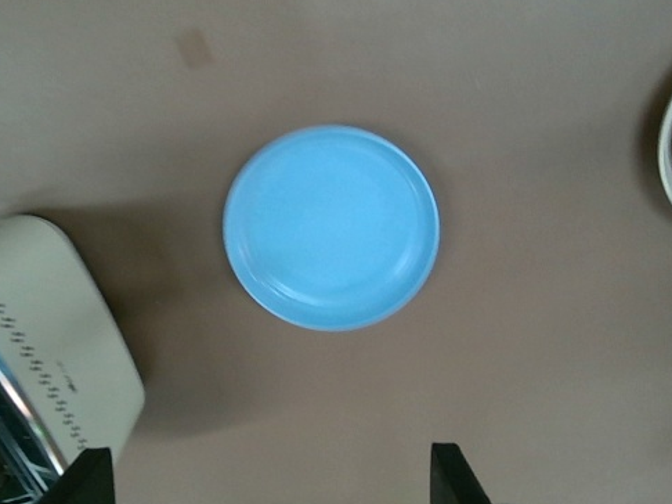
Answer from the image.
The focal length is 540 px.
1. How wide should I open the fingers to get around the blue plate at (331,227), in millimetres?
200 mm
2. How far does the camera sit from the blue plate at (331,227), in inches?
20.2 in
